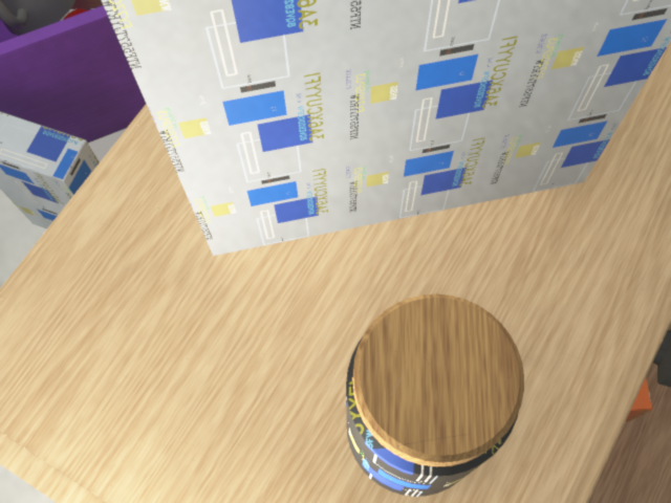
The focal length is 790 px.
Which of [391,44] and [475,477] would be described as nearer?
[391,44]

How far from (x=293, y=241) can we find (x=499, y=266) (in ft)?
0.343

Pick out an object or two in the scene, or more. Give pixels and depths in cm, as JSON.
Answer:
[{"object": "jar", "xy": [431, 393], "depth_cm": 25.9}]

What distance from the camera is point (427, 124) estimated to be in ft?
1.048

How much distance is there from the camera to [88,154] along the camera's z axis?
66.4cm

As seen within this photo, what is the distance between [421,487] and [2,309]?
0.732 ft

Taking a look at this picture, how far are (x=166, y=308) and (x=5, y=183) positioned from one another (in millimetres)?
391

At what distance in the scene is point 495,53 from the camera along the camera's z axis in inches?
11.13

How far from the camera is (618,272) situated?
15.43 inches

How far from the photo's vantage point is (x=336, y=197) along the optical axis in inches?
14.37

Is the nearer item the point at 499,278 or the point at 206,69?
the point at 206,69

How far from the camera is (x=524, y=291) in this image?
0.389 meters

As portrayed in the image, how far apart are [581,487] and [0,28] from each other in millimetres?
803

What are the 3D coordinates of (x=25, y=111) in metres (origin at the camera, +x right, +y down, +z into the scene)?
(-0.295, -0.133, 0.752)

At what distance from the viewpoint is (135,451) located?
14.32 inches

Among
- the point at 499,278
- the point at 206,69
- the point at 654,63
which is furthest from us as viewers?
the point at 499,278

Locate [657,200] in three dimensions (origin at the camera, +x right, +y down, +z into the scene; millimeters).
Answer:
(166, -26, 406)

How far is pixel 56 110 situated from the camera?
2.525 ft
